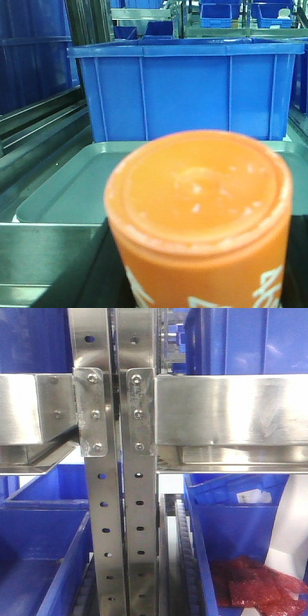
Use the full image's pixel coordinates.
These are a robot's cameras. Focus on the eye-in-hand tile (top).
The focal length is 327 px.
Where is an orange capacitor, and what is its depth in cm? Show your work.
Pixel: (198, 213)
Opposite edges: (109, 224), (290, 224)
Size in the image = 290 - 109 = 181 px
Physical size ≈ 4.4 cm
Depth = focal length × physical size / size in the image = 327 × 4.4 / 181 = 7.9 cm
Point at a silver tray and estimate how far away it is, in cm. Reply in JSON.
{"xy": [72, 192], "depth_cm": 41.5}
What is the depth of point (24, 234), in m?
0.312
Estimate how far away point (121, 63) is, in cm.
48.8
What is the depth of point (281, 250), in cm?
8.2
